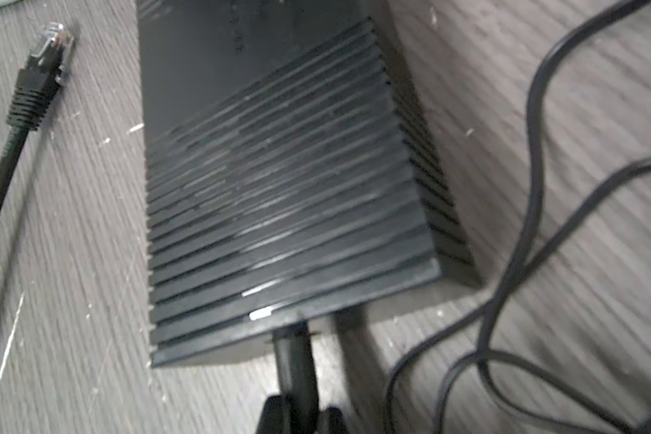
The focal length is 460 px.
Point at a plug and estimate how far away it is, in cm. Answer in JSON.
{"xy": [41, 78], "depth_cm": 18.9}
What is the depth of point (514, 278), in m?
0.091
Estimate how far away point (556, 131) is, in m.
0.095
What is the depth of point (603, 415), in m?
0.080
